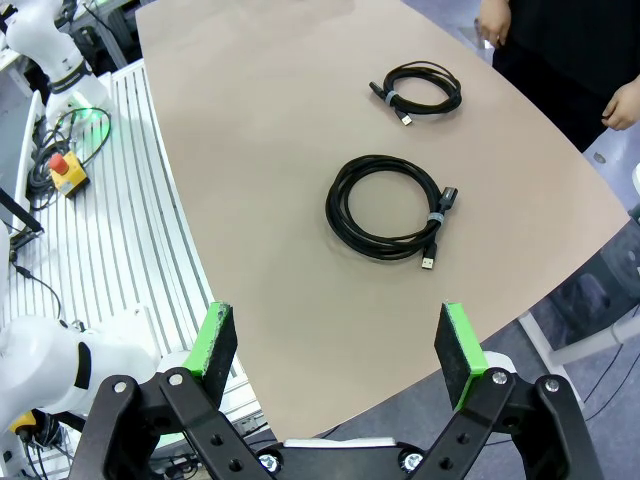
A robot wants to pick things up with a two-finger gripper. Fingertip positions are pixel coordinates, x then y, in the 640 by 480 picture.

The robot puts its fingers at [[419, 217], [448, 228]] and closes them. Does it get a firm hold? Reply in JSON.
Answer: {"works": true}

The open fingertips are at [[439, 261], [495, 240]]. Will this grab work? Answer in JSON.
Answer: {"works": false, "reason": "misses"}

